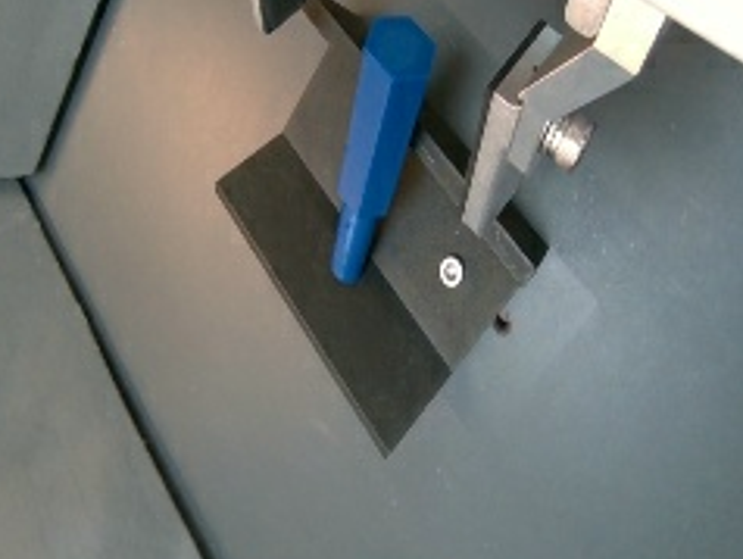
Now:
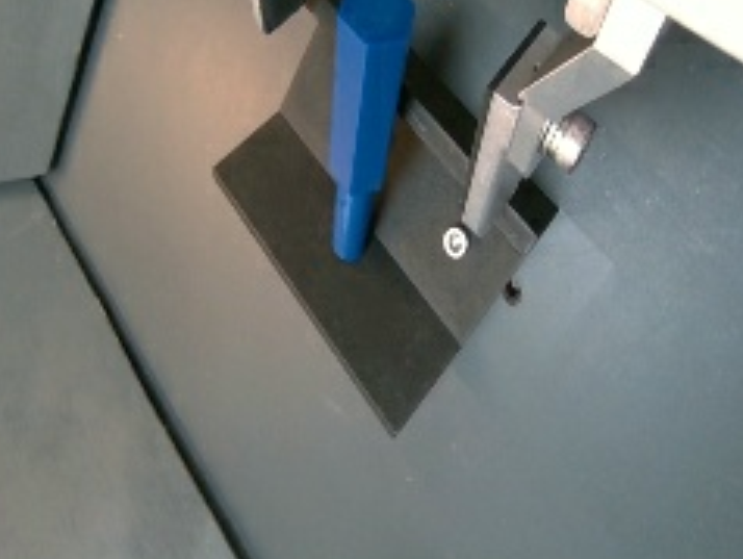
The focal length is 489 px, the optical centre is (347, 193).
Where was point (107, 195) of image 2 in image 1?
[96, 201]
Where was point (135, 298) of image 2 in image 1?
[120, 307]
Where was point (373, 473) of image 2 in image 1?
[357, 494]
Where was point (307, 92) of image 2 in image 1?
[311, 116]
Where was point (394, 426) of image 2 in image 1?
[388, 445]
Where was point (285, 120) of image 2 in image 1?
[288, 142]
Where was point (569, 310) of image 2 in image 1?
[556, 343]
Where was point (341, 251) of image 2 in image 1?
[341, 273]
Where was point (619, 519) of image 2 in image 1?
[596, 546]
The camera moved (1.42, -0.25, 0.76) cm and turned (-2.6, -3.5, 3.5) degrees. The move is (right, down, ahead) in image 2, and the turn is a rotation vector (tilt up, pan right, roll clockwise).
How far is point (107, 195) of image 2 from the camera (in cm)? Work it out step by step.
In image 1: (96, 201)
Lens distortion: small
With the camera's turn undone = (96, 201) rotated by (2.6, 3.5, -3.5) degrees = (133, 193)
Parallax in x = 133 − 107 = 26 px
Pixels from centre = 133 − 347 = -214 px
Depth = (focal length × move right − pixels from centre × move ahead) / parallax = (489 × 1.42 − (-214) × 0.76) / 26 = (694.38 − (-162.64)) / 26 = 857.02 / 26 = 33.0 cm
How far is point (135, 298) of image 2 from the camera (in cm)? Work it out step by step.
In image 1: (120, 307)
Lens distortion: small, but non-square pixels can throw off triangulation
Depth by eye ≈ 32.1 cm
